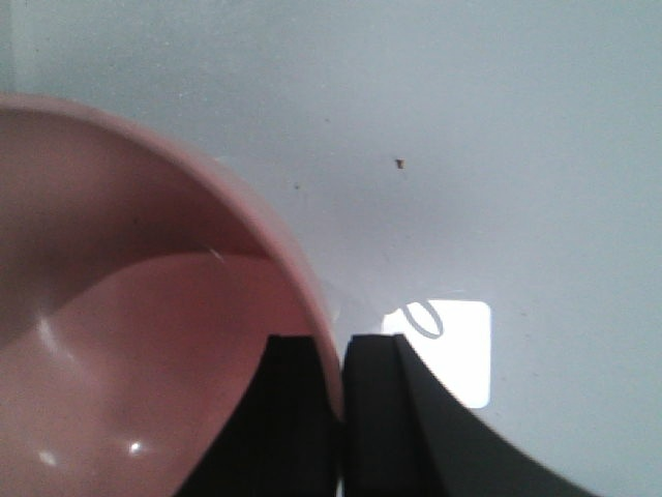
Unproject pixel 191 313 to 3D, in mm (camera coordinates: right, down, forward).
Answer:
(-45, 26, 171)

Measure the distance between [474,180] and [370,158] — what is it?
0.04 m

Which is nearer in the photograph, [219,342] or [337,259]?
[219,342]

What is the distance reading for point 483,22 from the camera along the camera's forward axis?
0.684ft

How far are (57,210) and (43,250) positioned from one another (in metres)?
0.02

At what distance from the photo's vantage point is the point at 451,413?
0.08 m

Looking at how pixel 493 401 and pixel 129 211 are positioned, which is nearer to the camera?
pixel 129 211

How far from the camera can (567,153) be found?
0.21m

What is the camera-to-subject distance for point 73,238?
0.16m

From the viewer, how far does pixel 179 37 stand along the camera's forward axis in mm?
207

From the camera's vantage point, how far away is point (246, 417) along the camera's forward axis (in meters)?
0.08

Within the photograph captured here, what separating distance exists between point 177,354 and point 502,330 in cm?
13.3

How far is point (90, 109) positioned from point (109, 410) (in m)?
0.12

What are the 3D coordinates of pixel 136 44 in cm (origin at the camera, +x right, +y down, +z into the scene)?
(-7.8, -7.8, 20.8)

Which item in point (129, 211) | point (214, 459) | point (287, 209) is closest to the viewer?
point (214, 459)

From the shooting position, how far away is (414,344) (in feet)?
0.71

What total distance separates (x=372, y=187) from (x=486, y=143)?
0.05 meters

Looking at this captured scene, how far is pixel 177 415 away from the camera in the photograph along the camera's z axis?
168 mm

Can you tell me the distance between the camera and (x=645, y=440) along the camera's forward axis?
219 millimetres

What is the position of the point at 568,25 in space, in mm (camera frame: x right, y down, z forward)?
(97, -85, 208)

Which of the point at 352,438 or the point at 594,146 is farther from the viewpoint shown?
the point at 594,146

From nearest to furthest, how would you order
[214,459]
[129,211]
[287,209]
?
1. [214,459]
2. [129,211]
3. [287,209]

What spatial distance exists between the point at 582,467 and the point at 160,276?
0.19m
